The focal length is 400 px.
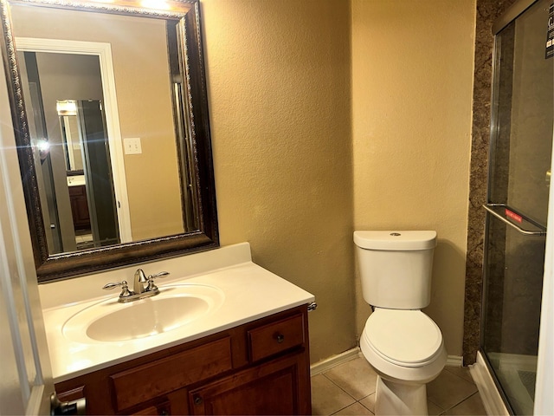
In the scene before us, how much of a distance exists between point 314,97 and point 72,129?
113 cm

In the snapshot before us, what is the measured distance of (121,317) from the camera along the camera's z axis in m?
1.49

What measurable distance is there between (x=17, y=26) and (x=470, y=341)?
2.58 metres

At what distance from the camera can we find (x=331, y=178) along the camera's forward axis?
2141 mm

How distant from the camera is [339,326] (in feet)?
7.62

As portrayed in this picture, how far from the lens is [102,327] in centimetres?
144

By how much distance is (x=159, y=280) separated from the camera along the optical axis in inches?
66.9

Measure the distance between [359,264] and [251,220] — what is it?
2.21 ft

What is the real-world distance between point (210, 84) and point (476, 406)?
6.52 feet

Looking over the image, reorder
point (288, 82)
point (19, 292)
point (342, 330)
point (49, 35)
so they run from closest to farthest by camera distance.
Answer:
1. point (19, 292)
2. point (49, 35)
3. point (288, 82)
4. point (342, 330)

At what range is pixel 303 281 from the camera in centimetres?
214

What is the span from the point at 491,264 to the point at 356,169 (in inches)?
34.5

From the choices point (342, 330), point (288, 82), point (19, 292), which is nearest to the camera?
point (19, 292)

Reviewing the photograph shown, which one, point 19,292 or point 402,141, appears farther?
point 402,141

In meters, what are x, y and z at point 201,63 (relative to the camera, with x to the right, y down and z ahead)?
(-0.32, -0.61, 1.69)

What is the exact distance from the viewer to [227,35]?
1.74 meters

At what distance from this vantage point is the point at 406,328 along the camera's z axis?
185 centimetres

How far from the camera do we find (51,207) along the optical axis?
1.47 metres

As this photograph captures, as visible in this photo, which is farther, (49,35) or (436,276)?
(436,276)

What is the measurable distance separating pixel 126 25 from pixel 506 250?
6.60ft

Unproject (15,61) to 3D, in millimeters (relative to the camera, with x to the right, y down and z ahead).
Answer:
(-886, -497, 1352)

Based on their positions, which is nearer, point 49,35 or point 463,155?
point 49,35

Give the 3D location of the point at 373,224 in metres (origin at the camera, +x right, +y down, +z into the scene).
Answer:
(0.54, 0.09, 2.24)
